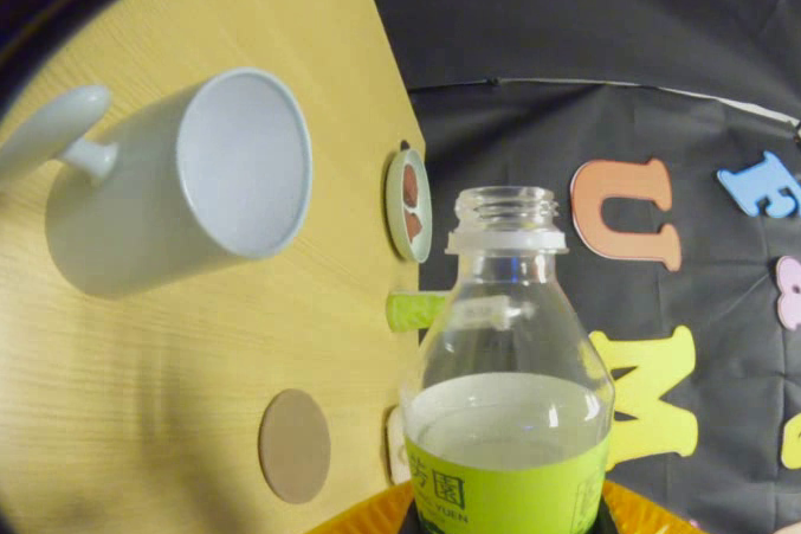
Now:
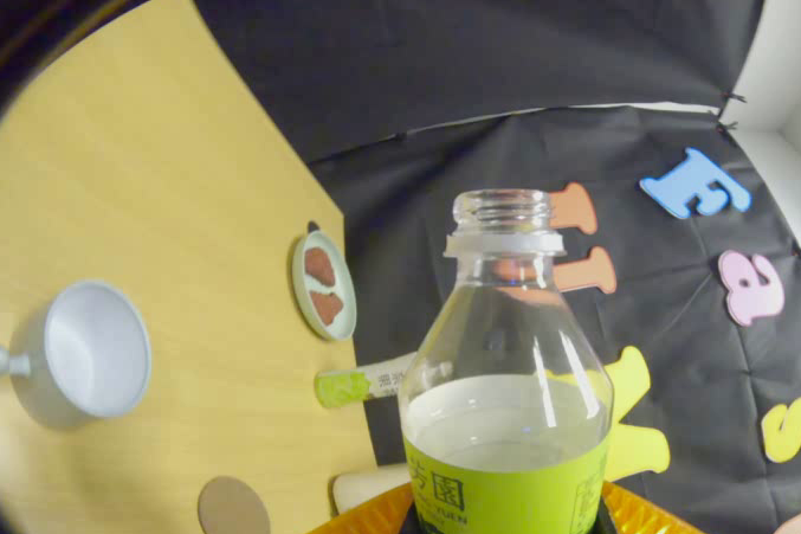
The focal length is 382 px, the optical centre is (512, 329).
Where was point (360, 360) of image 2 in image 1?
[424, 288]
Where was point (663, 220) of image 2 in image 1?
[733, 213]
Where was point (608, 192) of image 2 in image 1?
[686, 175]
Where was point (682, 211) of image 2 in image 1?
[751, 208]
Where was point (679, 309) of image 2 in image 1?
[733, 300]
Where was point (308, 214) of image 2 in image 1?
[403, 133]
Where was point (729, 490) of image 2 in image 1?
[741, 487]
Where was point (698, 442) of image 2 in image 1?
[725, 433]
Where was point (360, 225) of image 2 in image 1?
[440, 159]
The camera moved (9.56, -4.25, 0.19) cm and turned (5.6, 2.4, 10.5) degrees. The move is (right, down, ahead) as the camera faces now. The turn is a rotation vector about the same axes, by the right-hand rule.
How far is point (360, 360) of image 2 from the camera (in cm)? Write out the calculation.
Same point in image 1: (424, 288)
Lens distortion: too large to triangulate
Depth ≈ 74.3 cm
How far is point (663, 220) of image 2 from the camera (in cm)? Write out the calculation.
Same point in image 1: (733, 213)
Lens distortion: too large to triangulate
Depth ≈ 90.2 cm
